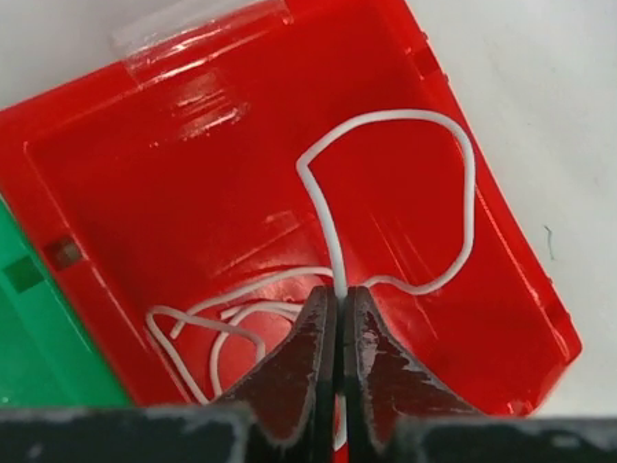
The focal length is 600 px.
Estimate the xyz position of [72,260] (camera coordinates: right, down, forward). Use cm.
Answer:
(-5.5, 0.7, 14.3)

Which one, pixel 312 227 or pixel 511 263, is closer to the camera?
pixel 511 263

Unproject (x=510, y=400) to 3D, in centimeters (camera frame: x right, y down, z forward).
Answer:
(7.3, 6.1, 20.9)

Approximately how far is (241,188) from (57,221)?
9.5 cm

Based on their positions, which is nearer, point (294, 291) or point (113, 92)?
point (113, 92)

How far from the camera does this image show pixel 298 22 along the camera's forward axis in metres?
0.164

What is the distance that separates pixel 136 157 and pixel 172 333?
0.065m

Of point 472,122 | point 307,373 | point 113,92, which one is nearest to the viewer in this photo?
point 307,373

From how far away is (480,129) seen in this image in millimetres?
267

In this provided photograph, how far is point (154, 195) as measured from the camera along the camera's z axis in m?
0.220

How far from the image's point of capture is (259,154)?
0.232 meters

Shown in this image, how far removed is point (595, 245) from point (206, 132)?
19.4 centimetres

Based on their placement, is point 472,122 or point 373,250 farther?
point 472,122

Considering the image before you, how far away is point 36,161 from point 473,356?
6.45 inches

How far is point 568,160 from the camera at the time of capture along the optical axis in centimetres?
28.0

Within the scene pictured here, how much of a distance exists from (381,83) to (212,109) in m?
0.069

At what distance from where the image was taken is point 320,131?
0.227 metres

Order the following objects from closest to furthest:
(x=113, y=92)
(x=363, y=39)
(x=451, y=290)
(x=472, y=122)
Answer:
(x=113, y=92)
(x=363, y=39)
(x=451, y=290)
(x=472, y=122)

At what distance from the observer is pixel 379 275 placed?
0.239 m

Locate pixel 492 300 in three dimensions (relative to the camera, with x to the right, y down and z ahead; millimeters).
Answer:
(65, 24, 206)

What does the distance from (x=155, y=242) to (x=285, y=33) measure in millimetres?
93

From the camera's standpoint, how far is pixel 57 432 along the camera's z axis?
0.034m

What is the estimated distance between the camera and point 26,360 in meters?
0.208
